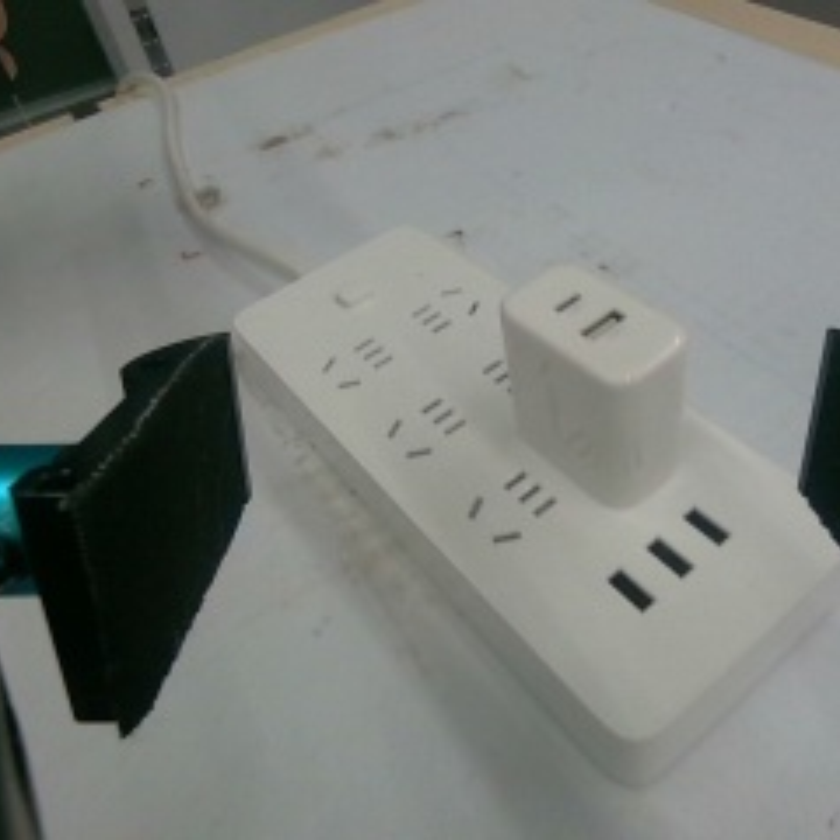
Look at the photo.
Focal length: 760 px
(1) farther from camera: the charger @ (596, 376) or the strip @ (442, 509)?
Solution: the strip
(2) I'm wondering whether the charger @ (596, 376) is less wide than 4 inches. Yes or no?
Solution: yes
